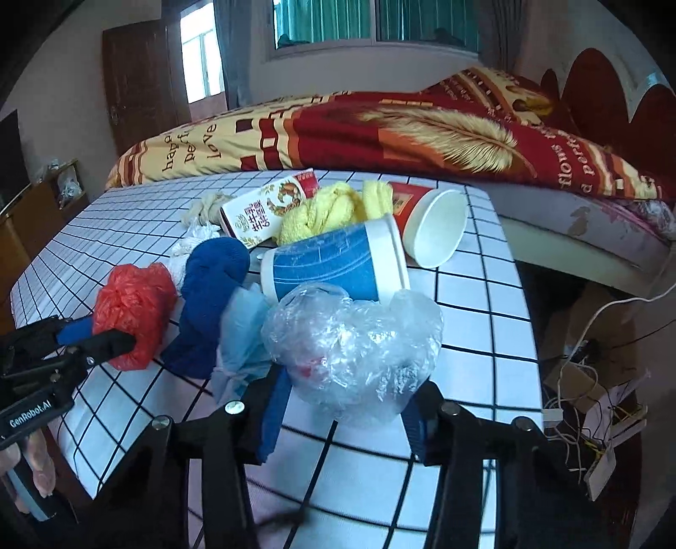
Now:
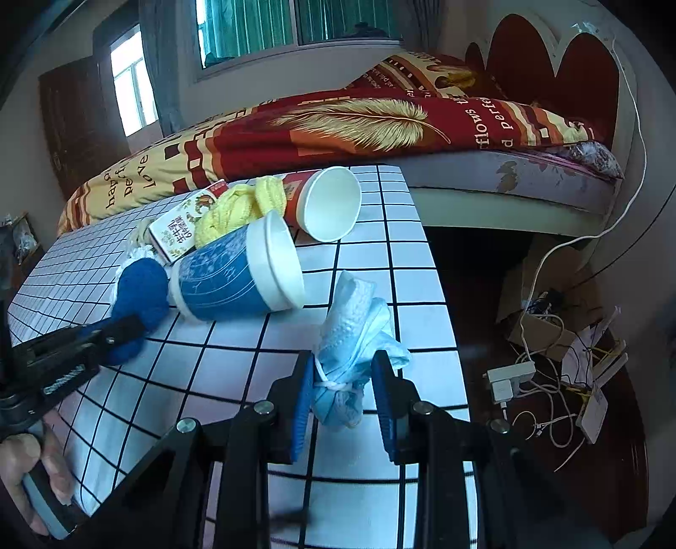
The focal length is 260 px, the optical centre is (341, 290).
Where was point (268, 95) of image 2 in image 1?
[342, 86]
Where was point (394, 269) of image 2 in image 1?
[492, 314]
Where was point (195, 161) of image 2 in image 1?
[269, 140]
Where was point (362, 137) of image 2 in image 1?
[452, 152]
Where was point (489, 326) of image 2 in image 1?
hidden
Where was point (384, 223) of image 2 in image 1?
[480, 257]
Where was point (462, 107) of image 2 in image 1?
[549, 141]
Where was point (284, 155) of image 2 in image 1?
[369, 154]
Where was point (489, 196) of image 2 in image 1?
[559, 237]
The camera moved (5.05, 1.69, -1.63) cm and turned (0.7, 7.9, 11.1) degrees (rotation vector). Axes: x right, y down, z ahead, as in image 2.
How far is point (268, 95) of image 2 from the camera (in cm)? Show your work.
Same point in image 1: (342, 86)
Lens distortion: too large to triangulate
Estimated depth: about 142.2 cm
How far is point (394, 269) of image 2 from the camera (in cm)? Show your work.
Same point in image 1: (492, 314)
Lens distortion: too large to triangulate
Estimated depth: about 20.5 cm
